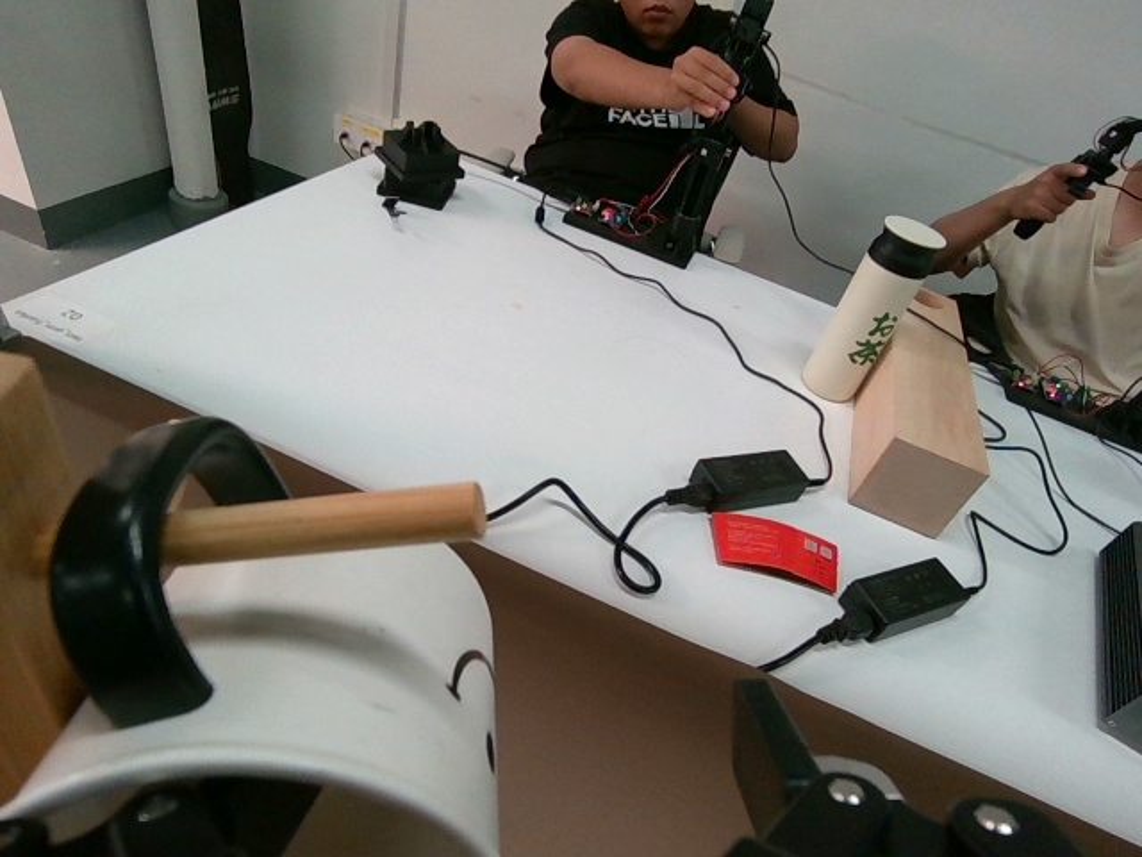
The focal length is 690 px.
the bottle @ (869, 315)_width = 64 millimetres
nearer item, the bottle @ (869, 315) vs the wooden block @ (916, 429) = The wooden block
the cup @ (268, 679) z-depth = 120 millimetres
the bottle @ (869, 315) estimated length = 219 millimetres
